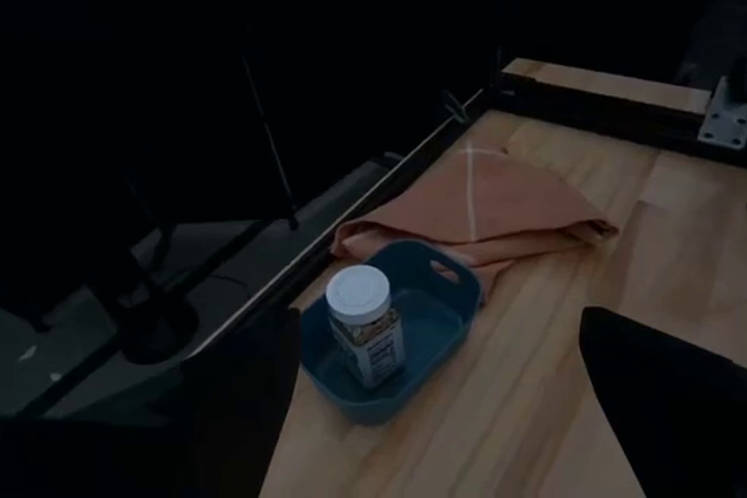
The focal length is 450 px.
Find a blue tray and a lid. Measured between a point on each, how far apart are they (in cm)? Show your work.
Blue tray: pixel (433, 299), depth ≈ 43.1 cm
Lid: pixel (356, 292), depth ≈ 31.2 cm
Difference across the image ≈ 6.4 cm
Depth difference = 43.1 − 31.2 = 11.9 cm
Straight-line distance = √(difference across the image² + depth difference²) = √(6.4² + 11.9²) = 13.5 cm
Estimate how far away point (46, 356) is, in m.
1.48
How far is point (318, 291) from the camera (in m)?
0.45
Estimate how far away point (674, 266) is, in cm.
44.5
